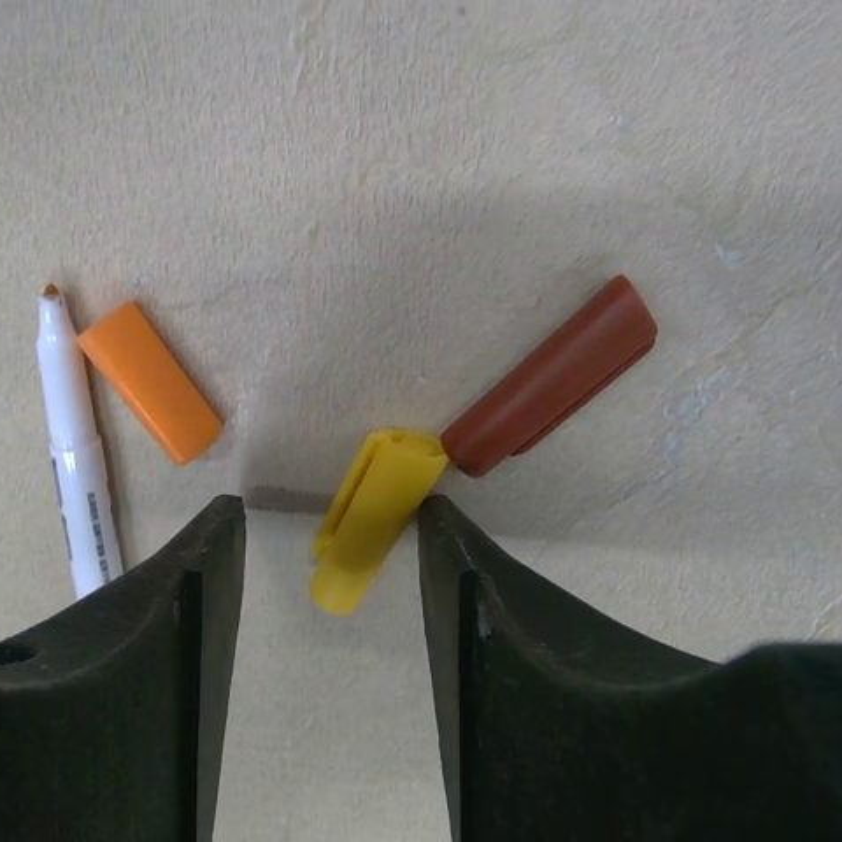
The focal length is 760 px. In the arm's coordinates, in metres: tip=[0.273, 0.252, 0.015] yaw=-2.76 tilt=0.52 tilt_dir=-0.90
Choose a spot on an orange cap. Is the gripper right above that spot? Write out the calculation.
Orange cap: pixel (149, 379)
Where the gripper would land: (331, 510)
Offset right in the image: about -0.032 m
Offset up in the image: about 0.029 m
Image right, in the arm's axes = (cos(yaw), sin(yaw)) = (cos(-2.76), sin(-2.76)) = (-0.928, -0.372)
Image up, in the arm's axes = (-sin(yaw), cos(yaw)) = (0.372, -0.928)
Move = offset right * image right + offset up * image up = -0.032 * (-0.928, -0.372) + 0.029 * (0.372, -0.928) = (0.040, -0.015) m
New position = tip + move = (0.273, 0.252) + (0.040, -0.015) = (0.313, 0.237) m
Distance to move = sqrt(0.040^2 + (-0.015)^2) = 0.043 m
Lined up (within 0.02 m)? 0.043 >= 0.02, so no
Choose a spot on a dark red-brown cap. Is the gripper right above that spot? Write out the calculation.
Dark red-brown cap: pixel (551, 372)
Where the gripper would land: (331, 510)
Offset right in the image: about 0.039 m
Offset up in the image: about 0.033 m
Image right, in the arm's axes = (cos(yaw), sin(yaw)) = (cos(-2.76), sin(-2.76)) = (-0.928, -0.372)
Image up, in the arm's axes = (-sin(yaw), cos(yaw)) = (0.372, -0.928)
Move = offset right * image right + offset up * image up = 0.039 * (-0.928, -0.372) + 0.033 * (0.372, -0.928) = (-0.024, -0.045) m
New position = tip + move = (0.273, 0.252) + (-0.024, -0.045) = (0.249, 0.207) m
Distance to move = sqrt((-0.024)^2 + (-0.045)^2) = 0.051 m
Lined up (within 0.02 m)? 0.051 >= 0.02, so no
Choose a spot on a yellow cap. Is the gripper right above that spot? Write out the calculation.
Yellow cap: pixel (376, 513)
Where the gripper would land: (331, 510)
Offset right in the image: about 0.009 m
Offset up in the image: about 0.002 m
Image right, in the arm's axes = (cos(yaw), sin(yaw)) = (cos(-2.76), sin(-2.76)) = (-0.928, -0.372)
Image up, in the arm's axes = (-sin(yaw), cos(yaw)) = (0.372, -0.928)
Move = offset right * image right + offset up * image up = 0.009 * (-0.928, -0.372) + 0.002 * (0.372, -0.928) = (-0.008, -0.005) m
New position = tip + move = (0.273, 0.252) + (-0.008, -0.005) = (0.265, 0.247) m
Distance to move = sqrt((-0.008)^2 + (-0.005)^2) = 0.009 m
Lined up (within 0.02 m)? 0.009 < 0.02, so yes
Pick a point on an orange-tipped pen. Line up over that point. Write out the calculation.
Orange-tipped pen: pixel (74, 448)
Where the gripper would land: (331, 510)
Offset right in the image: about -0.050 m
Offset up in the image: about 0.013 m
Image right, in the arm's axes = (cos(yaw), sin(yaw)) = (cos(-2.76), sin(-2.76)) = (-0.928, -0.372)
Image up, in the arm's axes = (-sin(yaw), cos(yaw)) = (0.372, -0.928)
Move = offset right * image right + offset up * image up = -0.050 * (-0.928, -0.372) + 0.013 * (0.372, -0.928) = (0.051, 0.007) m
New position = tip + move = (0.273, 0.252) + (0.051, 0.007) = (0.324, 0.259) m
Distance to move = sqrt(0.051^2 + 0.007^2) = 0.051 m
Lined up to begin with (within 0.02 m)? 0.051 >= 0.02, so no
